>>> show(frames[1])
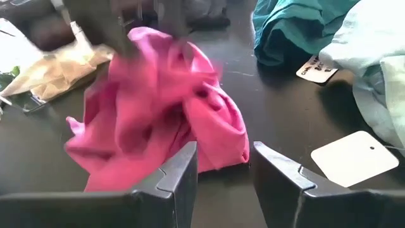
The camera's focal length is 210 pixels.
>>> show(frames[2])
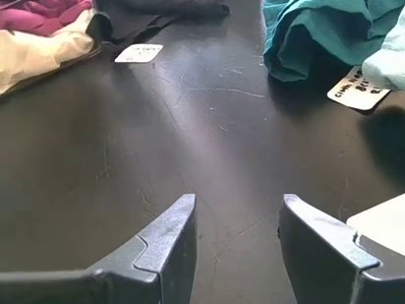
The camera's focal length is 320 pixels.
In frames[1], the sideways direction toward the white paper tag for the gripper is right.
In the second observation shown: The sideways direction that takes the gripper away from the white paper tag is left.
